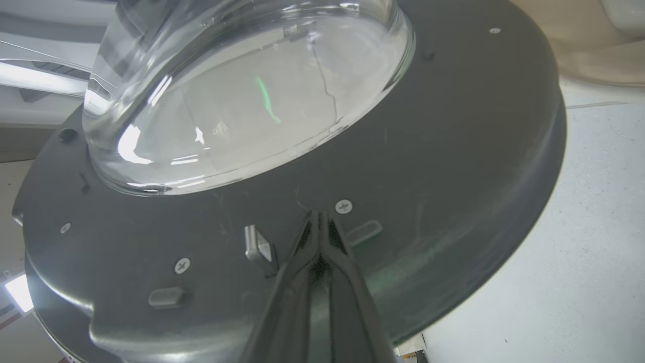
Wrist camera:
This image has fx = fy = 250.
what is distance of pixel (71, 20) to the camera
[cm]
27.7

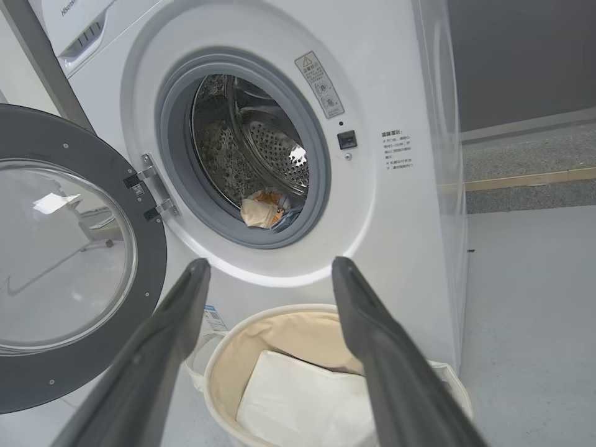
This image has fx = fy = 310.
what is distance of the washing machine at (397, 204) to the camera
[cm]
40.4

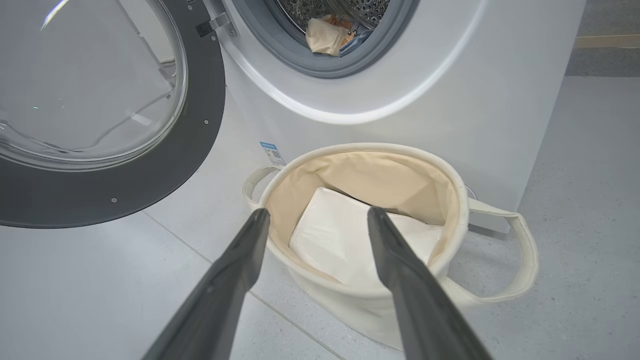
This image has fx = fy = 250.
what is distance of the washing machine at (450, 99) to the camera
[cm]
31.1

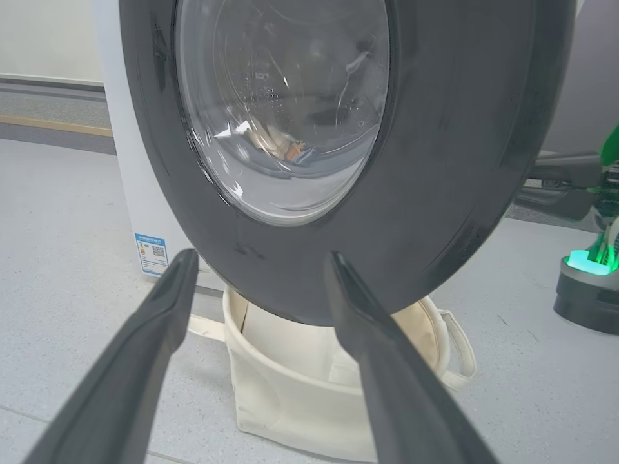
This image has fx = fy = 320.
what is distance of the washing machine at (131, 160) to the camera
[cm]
50.8

